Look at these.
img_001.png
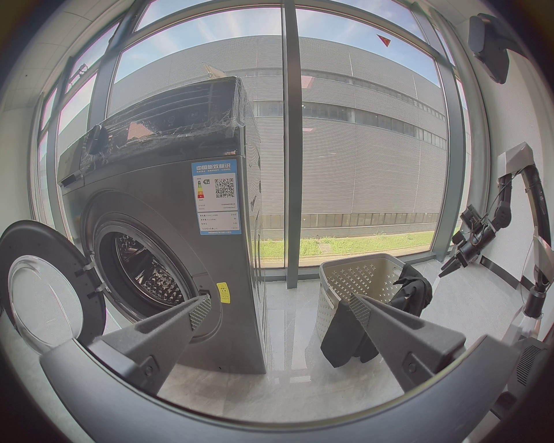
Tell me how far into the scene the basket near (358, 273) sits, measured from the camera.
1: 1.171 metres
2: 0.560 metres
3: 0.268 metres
2
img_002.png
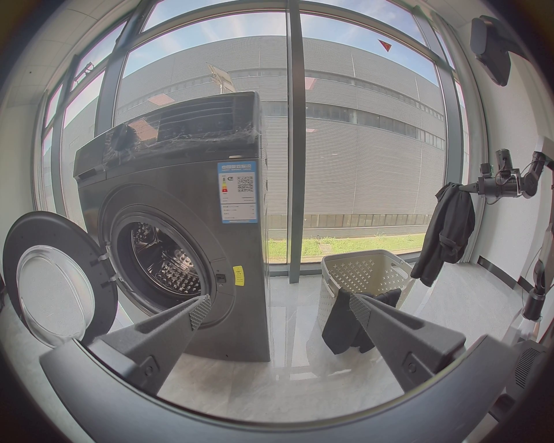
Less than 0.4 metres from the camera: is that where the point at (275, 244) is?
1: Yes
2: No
2
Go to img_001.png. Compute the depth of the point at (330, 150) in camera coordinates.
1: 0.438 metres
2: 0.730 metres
2
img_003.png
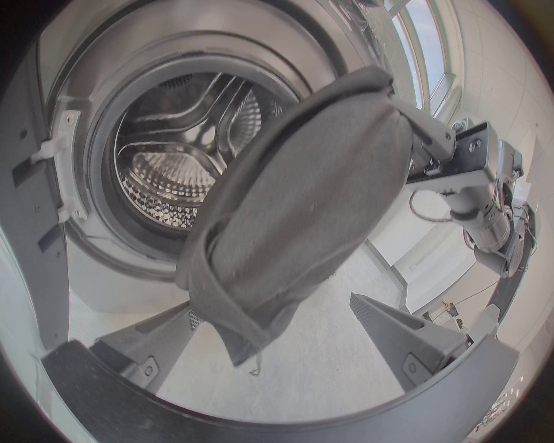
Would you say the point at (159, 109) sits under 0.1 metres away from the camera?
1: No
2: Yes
1
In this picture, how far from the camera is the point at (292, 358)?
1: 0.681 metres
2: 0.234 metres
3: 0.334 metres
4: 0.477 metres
4
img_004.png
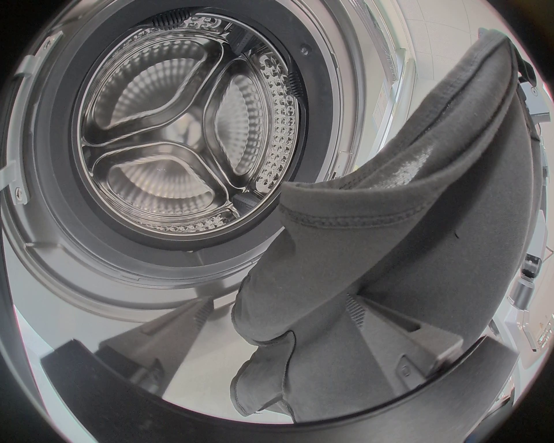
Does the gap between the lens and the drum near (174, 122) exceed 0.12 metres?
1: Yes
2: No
1
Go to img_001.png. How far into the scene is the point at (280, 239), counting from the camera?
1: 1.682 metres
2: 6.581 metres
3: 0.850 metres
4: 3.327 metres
3
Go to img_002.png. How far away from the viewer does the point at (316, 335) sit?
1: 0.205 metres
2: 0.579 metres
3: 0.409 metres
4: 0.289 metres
2
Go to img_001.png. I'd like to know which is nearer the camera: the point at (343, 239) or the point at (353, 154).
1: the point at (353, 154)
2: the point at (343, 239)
1
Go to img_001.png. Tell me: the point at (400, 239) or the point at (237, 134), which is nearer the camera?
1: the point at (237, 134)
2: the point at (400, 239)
1
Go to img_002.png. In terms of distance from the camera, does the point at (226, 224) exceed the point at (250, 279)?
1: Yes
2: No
2
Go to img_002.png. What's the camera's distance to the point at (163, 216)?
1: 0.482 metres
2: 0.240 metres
2
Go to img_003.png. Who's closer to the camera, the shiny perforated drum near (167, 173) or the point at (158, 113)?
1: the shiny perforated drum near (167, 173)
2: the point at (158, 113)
2
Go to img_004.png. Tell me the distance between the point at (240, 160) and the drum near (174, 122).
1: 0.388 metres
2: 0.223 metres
2
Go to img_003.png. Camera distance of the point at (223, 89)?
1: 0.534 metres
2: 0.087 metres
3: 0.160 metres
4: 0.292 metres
4
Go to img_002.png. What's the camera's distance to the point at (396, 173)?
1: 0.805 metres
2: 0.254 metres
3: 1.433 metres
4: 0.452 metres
1
